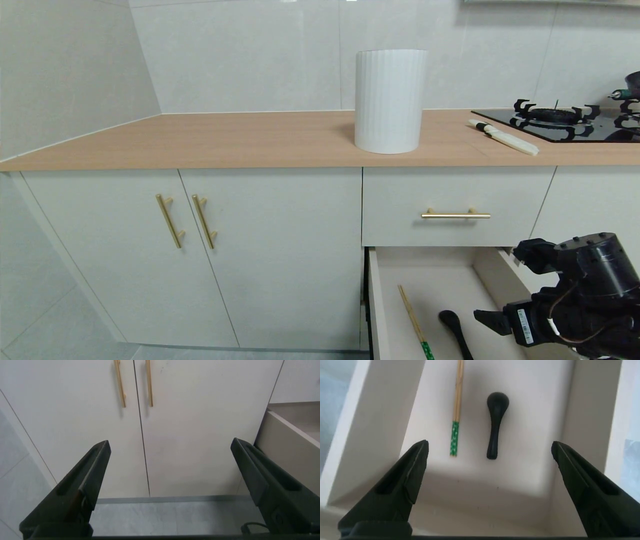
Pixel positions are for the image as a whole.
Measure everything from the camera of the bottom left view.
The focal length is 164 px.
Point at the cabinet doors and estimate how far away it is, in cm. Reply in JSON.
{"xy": [200, 425], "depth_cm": 54.2}
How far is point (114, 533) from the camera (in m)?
0.759
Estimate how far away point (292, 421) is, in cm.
61.0
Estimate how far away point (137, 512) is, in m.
0.843
